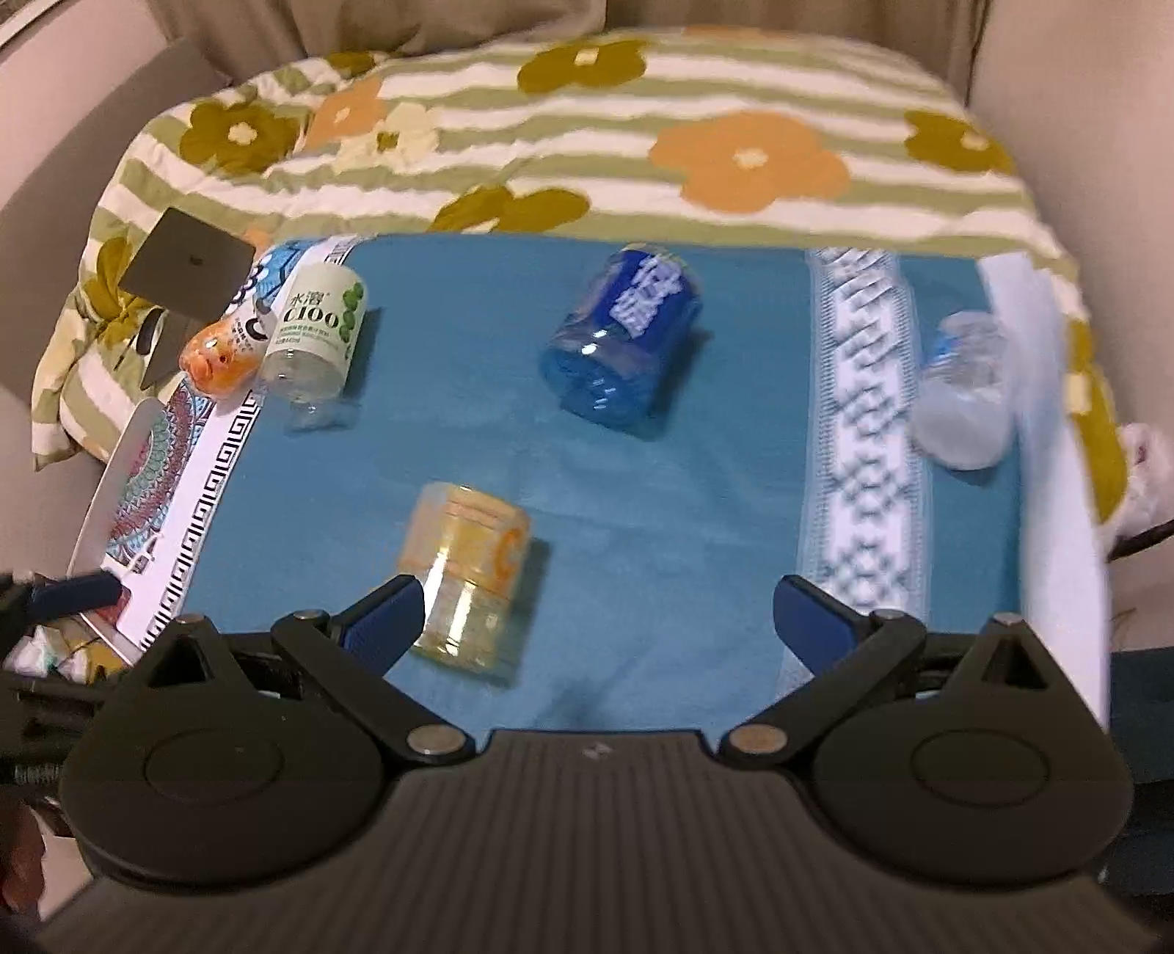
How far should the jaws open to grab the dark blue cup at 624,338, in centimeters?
Roughly 5.9 centimeters.

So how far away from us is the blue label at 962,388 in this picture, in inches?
It's roughly 9.4 inches from the lens.

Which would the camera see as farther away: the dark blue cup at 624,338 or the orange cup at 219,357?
The orange cup is more distant.

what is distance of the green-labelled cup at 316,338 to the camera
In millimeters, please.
Around 330 millimeters.

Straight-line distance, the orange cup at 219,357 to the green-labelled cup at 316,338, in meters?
I get 0.104 meters.

